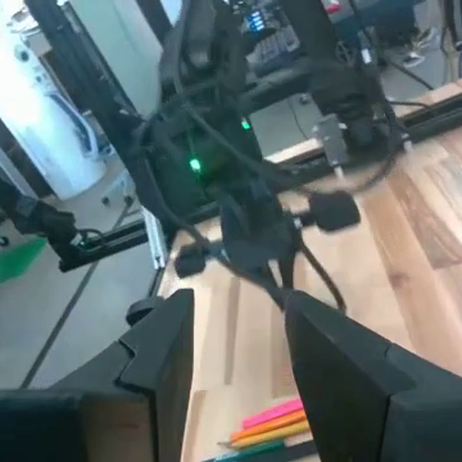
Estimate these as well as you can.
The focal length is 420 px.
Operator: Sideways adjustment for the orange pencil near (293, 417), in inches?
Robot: Right: 3 inches
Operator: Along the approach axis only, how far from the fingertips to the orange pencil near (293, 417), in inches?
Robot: 7 inches
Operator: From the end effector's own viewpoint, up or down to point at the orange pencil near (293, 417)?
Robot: Down
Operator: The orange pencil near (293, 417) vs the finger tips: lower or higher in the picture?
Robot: Lower
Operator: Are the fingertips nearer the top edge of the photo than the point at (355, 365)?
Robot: Yes
